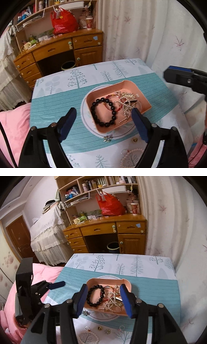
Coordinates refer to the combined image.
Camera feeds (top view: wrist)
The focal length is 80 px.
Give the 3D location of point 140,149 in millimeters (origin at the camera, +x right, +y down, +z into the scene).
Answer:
(112, 187, 166)

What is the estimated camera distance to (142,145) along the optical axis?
0.173 metres

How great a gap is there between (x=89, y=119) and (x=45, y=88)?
251mm

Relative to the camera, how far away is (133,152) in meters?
0.162

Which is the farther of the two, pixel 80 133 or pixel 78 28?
pixel 78 28

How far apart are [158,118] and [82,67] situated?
410 mm

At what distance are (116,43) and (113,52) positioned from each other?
0.137 m

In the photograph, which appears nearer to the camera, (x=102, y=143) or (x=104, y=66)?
(x=102, y=143)

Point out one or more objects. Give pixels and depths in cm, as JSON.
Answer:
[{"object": "white patterned curtain", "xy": [136, 32], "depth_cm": 43.0}]

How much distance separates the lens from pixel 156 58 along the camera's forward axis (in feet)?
1.147

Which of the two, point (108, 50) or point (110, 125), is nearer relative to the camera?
point (110, 125)

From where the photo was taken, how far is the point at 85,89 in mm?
302

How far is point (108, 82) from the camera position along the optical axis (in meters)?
0.328

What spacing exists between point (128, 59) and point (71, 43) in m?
0.628

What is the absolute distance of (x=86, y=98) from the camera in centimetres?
22.8

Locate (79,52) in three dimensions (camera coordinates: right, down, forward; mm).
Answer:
(-272, -401, 824)

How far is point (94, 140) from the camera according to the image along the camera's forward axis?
7.49 inches

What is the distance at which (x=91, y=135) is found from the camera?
19.9 cm
